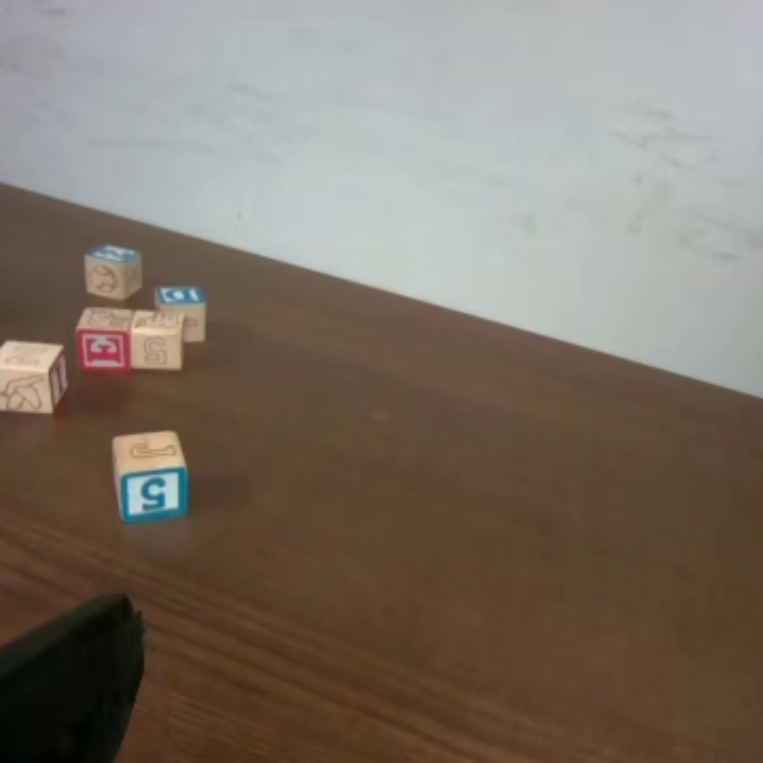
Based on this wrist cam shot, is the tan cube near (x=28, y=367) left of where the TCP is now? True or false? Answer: true
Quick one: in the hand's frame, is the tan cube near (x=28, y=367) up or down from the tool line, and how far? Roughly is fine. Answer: down by 0.08 m
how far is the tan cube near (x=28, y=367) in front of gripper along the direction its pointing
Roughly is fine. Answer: 0.27 m
